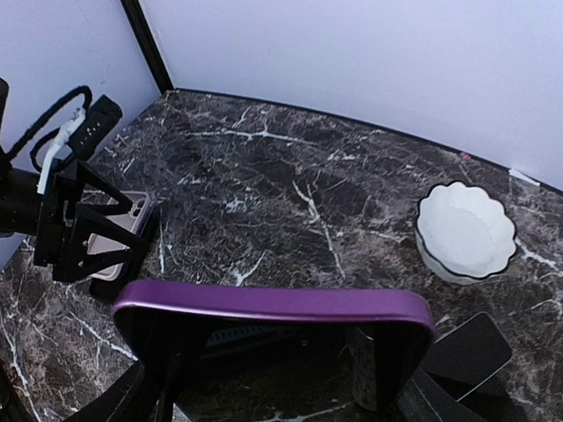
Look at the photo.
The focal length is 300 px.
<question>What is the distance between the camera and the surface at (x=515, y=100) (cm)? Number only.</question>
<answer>33.1</answer>
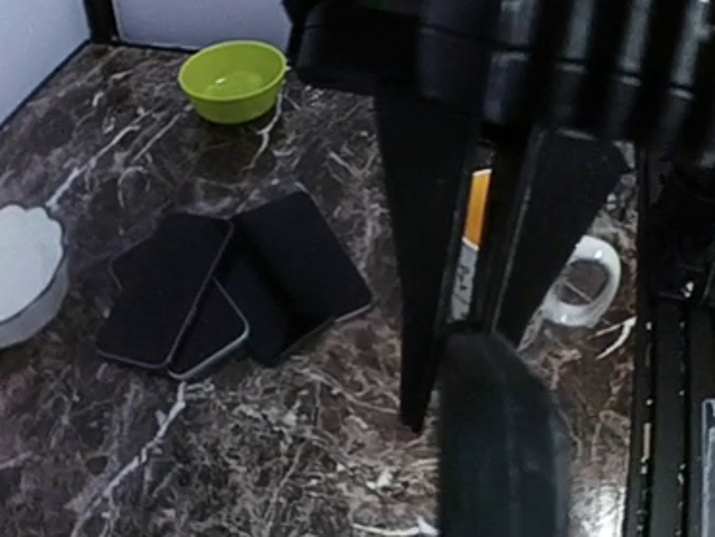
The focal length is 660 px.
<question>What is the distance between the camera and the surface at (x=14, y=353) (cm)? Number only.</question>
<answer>49.9</answer>
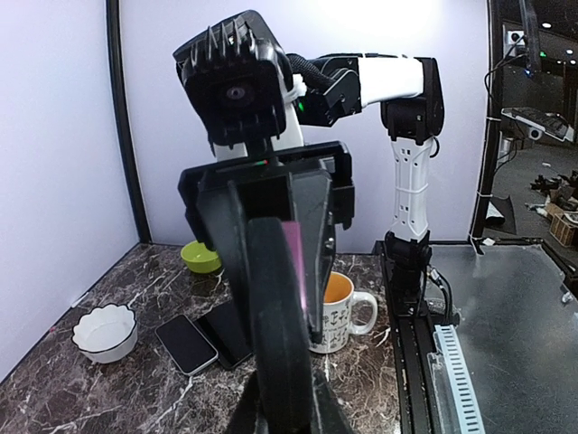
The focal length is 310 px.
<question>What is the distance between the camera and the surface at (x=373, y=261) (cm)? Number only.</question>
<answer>74.9</answer>
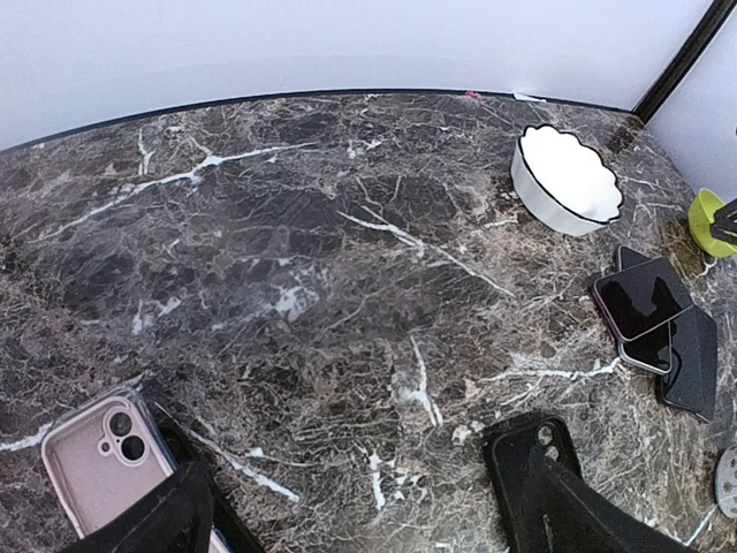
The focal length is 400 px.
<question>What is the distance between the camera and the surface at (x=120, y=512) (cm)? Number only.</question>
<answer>17.6</answer>
